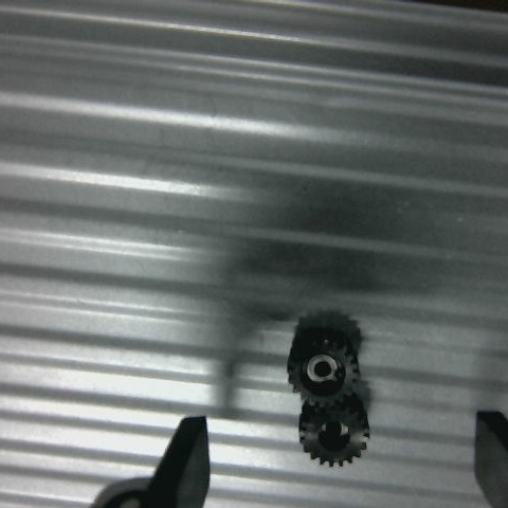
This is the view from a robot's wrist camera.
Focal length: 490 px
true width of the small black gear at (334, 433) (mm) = 21
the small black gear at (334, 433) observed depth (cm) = 15.2
